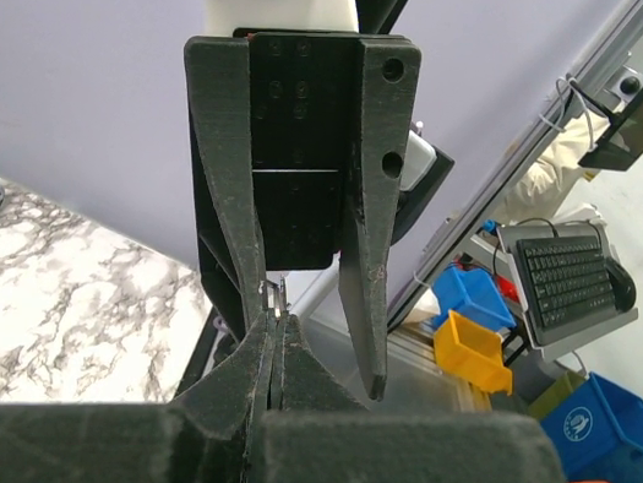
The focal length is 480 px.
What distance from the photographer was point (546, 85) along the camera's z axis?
2.386ft

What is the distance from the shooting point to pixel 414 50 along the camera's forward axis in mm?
170

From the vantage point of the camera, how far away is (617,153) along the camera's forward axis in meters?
0.664

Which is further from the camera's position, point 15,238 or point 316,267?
point 15,238

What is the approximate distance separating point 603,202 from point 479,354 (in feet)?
8.127

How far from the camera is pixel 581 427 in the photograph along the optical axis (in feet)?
7.012

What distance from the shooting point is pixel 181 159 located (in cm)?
82.6

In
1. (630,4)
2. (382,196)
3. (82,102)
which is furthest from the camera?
(82,102)

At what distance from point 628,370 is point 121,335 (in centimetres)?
253.9

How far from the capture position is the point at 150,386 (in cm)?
64.7

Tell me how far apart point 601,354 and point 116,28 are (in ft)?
8.940

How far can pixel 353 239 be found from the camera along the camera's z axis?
0.592 feet

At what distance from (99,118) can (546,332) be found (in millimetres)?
768

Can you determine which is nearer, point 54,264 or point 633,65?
point 633,65

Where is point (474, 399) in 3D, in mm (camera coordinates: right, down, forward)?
(321, 331, 1003)

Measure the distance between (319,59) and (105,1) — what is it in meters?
0.687

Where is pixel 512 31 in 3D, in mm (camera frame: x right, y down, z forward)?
(267, -293, 693)

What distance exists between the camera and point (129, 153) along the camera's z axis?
827 mm

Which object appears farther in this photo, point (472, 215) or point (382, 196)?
point (472, 215)

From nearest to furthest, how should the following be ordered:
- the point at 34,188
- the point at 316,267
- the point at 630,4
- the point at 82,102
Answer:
the point at 316,267
the point at 630,4
the point at 82,102
the point at 34,188

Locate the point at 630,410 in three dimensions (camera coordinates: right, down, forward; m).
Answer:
(1.395, 0.763, 2.178)

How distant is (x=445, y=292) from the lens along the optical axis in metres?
1.134

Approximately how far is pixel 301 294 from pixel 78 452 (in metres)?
0.560
